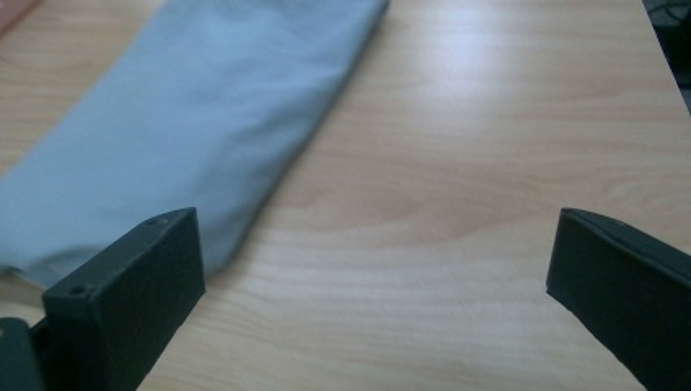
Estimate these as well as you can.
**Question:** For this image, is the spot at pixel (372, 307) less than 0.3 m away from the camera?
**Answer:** Yep

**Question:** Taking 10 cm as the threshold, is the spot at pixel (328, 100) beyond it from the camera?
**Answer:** Yep

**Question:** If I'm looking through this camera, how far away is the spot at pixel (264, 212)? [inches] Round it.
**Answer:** 8 in

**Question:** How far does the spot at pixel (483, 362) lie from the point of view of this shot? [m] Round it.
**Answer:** 0.15 m

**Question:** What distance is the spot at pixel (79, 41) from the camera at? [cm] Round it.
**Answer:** 31 cm

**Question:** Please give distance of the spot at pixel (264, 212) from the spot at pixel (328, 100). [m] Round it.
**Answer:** 0.08 m

